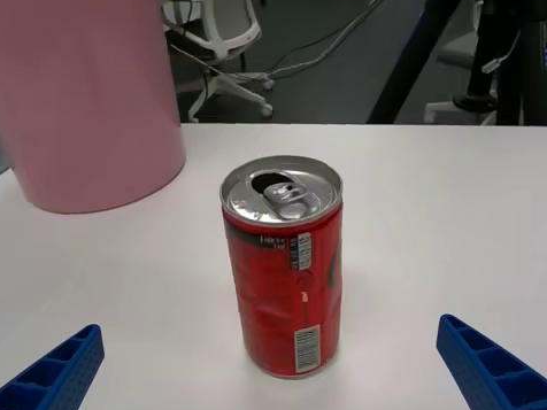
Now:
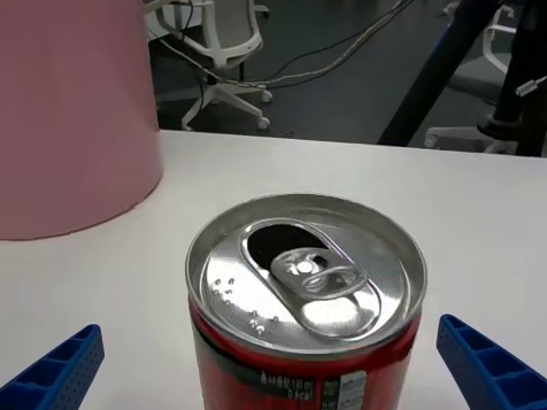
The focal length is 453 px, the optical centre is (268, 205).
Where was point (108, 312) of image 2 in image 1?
[160, 254]
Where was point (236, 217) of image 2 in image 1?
[245, 169]
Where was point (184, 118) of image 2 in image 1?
[190, 110]
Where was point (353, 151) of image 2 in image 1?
[335, 130]
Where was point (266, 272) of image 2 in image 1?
[261, 195]
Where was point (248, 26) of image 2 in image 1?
[246, 17]
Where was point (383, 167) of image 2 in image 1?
[358, 141]
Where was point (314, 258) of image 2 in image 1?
[286, 187]
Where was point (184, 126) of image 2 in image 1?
[191, 118]
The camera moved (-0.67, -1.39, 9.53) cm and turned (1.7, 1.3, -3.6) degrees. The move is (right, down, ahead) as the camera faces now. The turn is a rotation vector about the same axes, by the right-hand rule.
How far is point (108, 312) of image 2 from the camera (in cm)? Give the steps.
In image 1: (160, 254)
Lens distortion: small
Without the rotation = (160, 254) rotated by (-1.7, -1.3, 3.6) degrees = (145, 261)
Shift in y = 261 - 312 = -51 px
Pixels from centre = 261 - 205 = 56 px
Depth = (focal length × move down - pixels from centre × move ahead) / shift = (453 × (-1.39) - 56 × 9.53) / (-51) = (-629.67 - 533.68) / (-51) = -1163.35 / (-51) = 22.8 cm
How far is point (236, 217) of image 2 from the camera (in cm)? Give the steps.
In image 1: (245, 169)
Lens distortion: small
Without the rotation = (245, 169) rotated by (-1.7, -1.3, 3.6) degrees = (237, 181)
Shift in y = 181 - 217 = -36 px
Pixels from centre = 181 - 205 = -24 px
Depth = (focal length × move down - pixels from centre × move ahead) / shift = (453 × (-1.39) - (-24) × 9.53) / (-36) = (-629.67 - (-228.72)) / (-36) = -400.95 / (-36) = 11.1 cm
